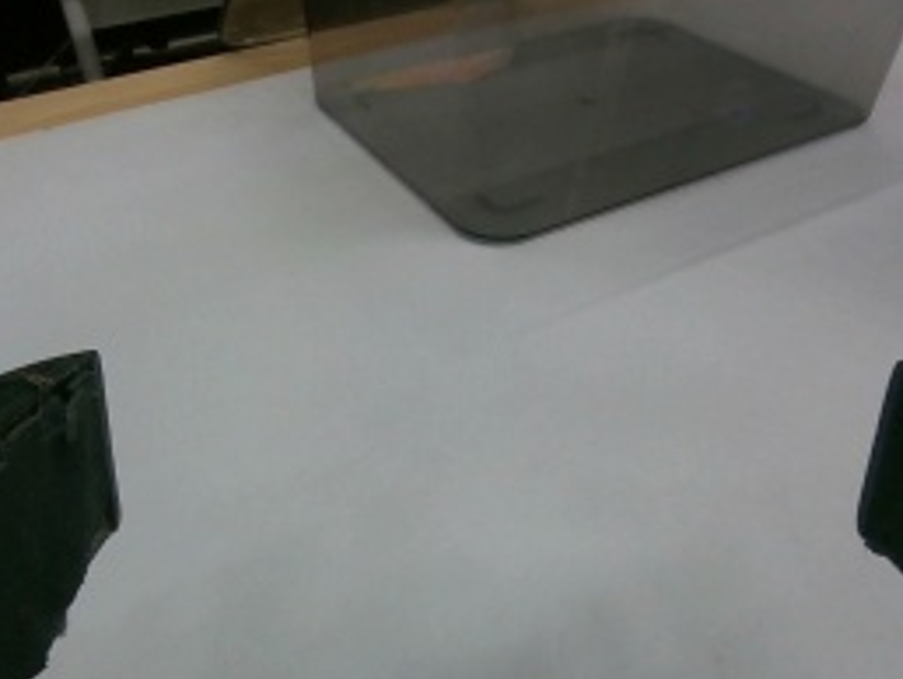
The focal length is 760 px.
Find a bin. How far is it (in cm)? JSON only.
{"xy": [621, 96], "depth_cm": 26.3}
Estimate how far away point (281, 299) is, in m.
0.26
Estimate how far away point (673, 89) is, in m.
0.27
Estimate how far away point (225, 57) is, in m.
0.42
